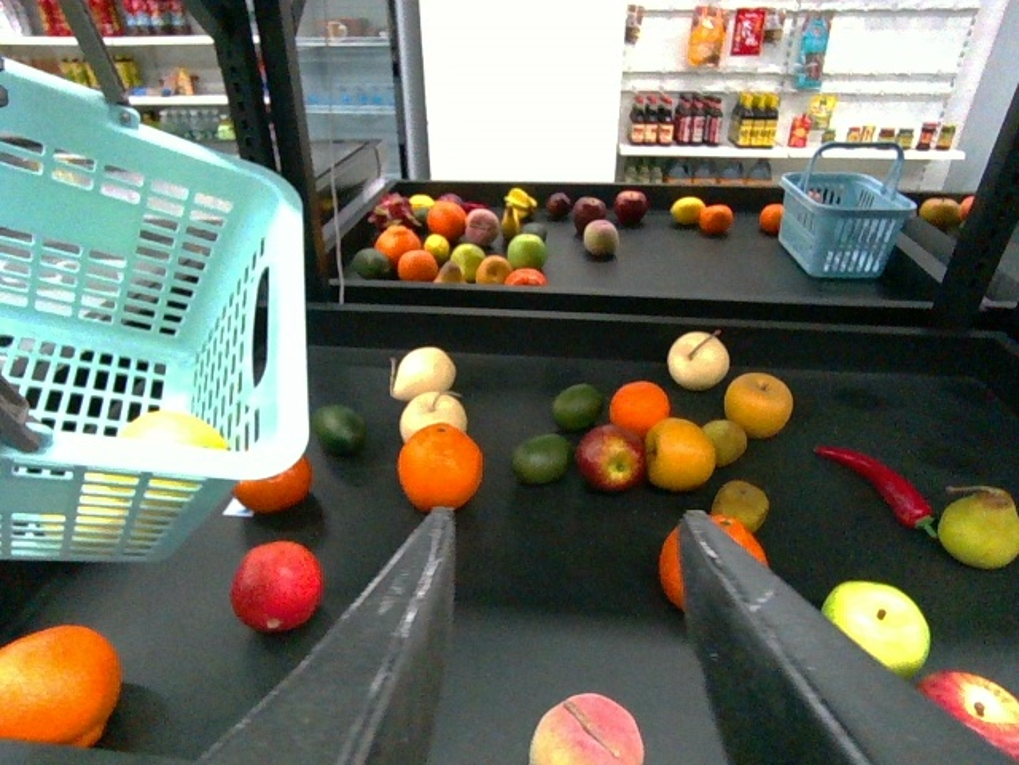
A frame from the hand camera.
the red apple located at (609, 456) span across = 77 millimetres.
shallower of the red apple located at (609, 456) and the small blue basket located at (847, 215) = The red apple.
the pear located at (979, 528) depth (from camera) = 625 millimetres.
